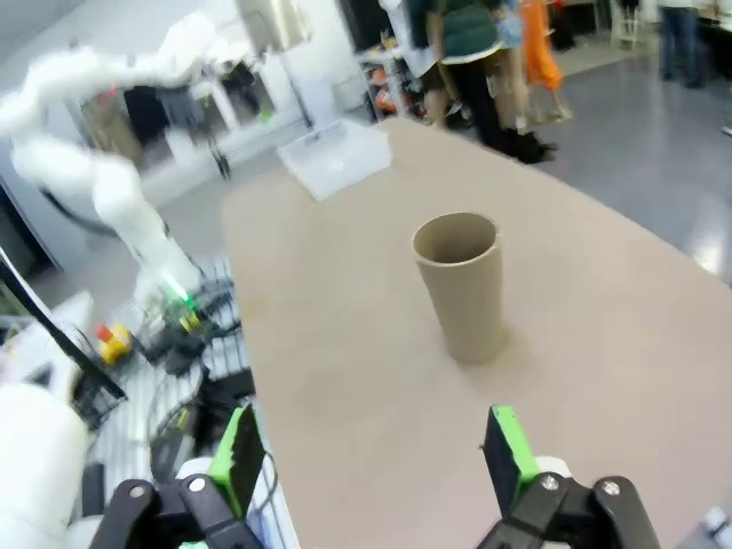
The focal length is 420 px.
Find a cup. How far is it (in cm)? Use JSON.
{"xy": [461, 287], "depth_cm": 37.3}
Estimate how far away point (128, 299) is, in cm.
255.9
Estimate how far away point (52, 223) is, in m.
3.181
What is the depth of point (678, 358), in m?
0.369
